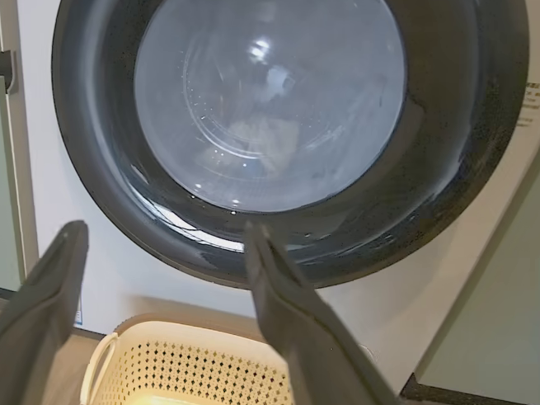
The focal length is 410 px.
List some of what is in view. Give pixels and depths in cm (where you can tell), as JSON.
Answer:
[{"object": "machine", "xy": [164, 228], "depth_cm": 51.7}, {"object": "door glass", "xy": [269, 77]}, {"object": "clothes", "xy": [260, 140], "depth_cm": 50.2}]

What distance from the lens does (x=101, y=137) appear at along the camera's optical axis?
0.464m

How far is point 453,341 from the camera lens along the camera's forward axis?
0.629 meters

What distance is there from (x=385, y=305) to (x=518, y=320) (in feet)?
0.531

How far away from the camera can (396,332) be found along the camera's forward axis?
0.627m

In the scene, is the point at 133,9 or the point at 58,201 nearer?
the point at 133,9

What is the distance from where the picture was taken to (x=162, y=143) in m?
0.503

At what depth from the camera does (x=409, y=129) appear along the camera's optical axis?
0.448 metres

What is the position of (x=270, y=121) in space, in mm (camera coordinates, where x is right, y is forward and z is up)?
(0, 491, 96)

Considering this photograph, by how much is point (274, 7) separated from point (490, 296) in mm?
446

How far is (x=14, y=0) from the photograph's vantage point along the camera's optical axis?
40.2cm

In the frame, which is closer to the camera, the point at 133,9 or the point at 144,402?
the point at 133,9

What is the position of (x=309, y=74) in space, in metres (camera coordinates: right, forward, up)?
(0.043, 0.459, 0.140)

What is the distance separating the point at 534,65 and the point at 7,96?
58.9cm

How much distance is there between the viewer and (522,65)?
403 mm

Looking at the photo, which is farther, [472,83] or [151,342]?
[151,342]

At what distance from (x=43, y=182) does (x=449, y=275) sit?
55.0 cm

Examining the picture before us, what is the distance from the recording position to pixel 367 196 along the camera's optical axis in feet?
1.592
